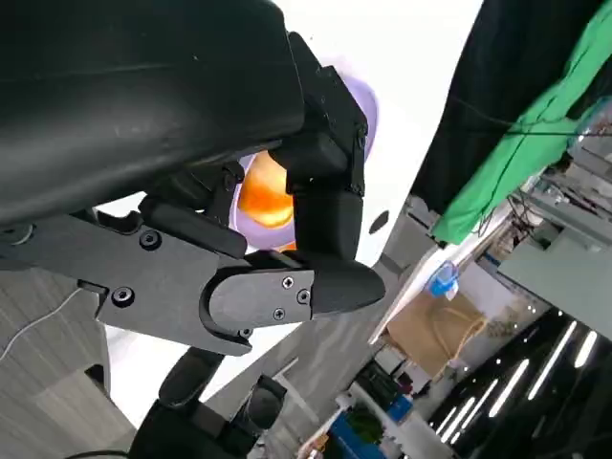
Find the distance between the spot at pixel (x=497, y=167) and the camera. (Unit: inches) 30.4 inches
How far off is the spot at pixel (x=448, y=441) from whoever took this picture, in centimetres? 421.2 centimetres
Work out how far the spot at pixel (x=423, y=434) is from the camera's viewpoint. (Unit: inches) 167.5 inches
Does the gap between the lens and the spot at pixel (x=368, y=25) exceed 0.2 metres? Yes
